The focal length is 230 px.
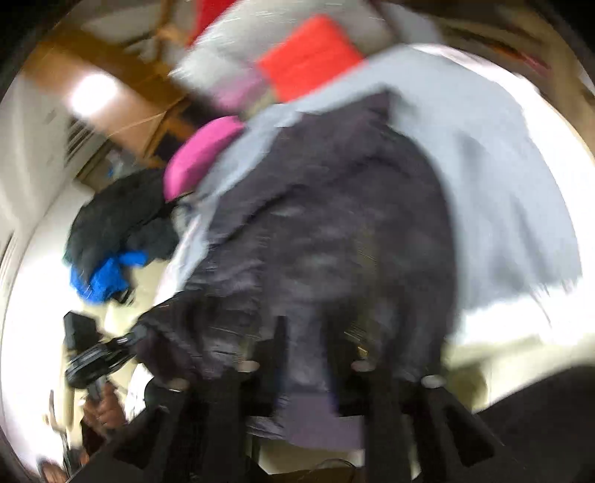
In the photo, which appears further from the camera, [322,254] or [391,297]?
[322,254]

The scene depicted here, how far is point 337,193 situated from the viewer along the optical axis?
10.95 inches

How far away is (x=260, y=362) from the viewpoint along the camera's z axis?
81 mm

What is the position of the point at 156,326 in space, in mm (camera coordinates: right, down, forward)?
(-201, 90, 261)

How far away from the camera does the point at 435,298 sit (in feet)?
0.52

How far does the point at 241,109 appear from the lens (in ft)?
3.43

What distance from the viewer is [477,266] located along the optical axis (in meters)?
0.15

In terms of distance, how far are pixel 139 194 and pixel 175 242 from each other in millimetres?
288

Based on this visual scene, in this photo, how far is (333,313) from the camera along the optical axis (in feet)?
0.73

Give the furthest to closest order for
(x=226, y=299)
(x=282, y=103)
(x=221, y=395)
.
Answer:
1. (x=282, y=103)
2. (x=226, y=299)
3. (x=221, y=395)

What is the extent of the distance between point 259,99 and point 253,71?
0.18 meters

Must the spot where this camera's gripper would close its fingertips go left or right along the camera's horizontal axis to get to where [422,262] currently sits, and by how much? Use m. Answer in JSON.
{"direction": "right", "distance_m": 0.101}

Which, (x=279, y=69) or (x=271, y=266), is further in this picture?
(x=279, y=69)

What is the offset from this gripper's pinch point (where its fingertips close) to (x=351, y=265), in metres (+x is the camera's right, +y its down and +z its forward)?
(0.049, -0.032, 0.102)

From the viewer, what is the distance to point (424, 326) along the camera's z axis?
157 mm

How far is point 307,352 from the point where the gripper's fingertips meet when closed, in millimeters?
111

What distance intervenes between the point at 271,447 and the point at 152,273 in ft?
2.77

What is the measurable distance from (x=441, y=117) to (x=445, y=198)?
0.570ft

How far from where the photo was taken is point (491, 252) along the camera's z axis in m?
0.14

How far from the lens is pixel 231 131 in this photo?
2.317ft

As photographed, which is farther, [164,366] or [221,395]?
[164,366]

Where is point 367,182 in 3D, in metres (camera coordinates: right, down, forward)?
(0.076, -0.092, 0.248)

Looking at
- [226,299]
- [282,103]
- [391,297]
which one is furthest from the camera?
[282,103]

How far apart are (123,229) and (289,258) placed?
837mm

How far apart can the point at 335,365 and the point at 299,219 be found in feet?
0.80

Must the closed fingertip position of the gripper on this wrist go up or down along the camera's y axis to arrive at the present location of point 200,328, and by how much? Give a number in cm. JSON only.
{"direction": "down", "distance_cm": 5.6}

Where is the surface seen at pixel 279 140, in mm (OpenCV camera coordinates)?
(-52, -287, 487)
